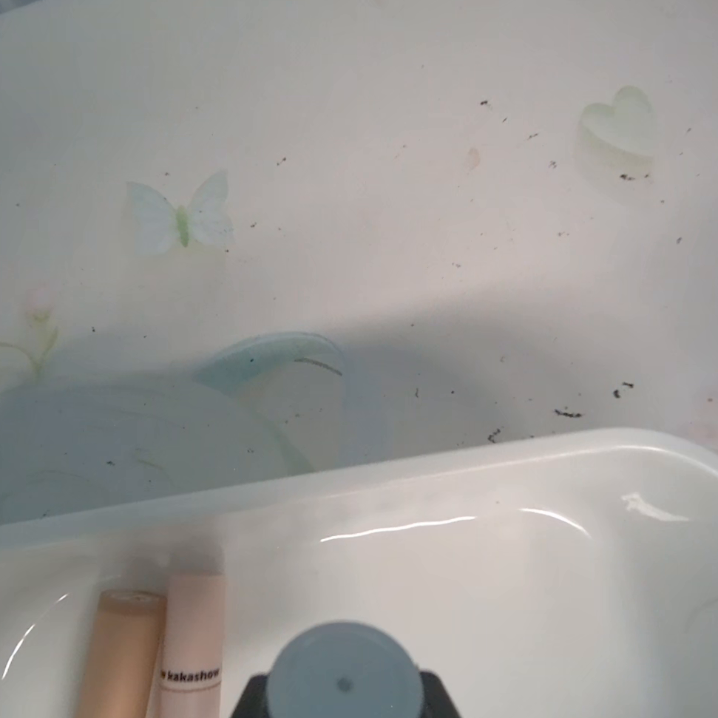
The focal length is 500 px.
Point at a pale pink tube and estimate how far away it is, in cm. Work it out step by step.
Position in the image: (191, 655)
Opposite edges: (159, 691), (219, 695)
Size in the image = sqrt((219 - 159)^2 + (695 - 691)^2) = 60 px
True size ≈ 1.8 cm
Distance = focal length * true size / size in the image = 500 * 1.8 / 60 = 15.0 cm
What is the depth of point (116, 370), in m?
0.19
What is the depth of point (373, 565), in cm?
17.7
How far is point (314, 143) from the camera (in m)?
0.21
